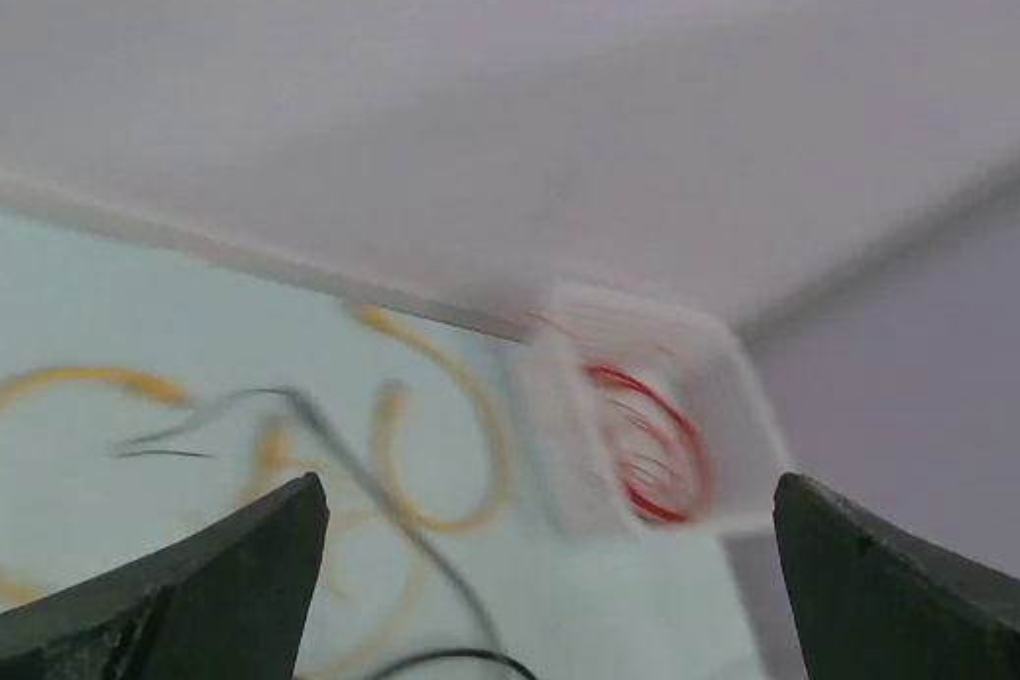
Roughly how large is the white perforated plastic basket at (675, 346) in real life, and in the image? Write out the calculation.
Physical span ≈ 25.6 cm
Opposite edges: (656, 303), (656, 533)
Apparent span = 533 − 303 = 230 px
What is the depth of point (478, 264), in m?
0.737
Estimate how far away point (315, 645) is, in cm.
51.4
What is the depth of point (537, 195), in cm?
66.8
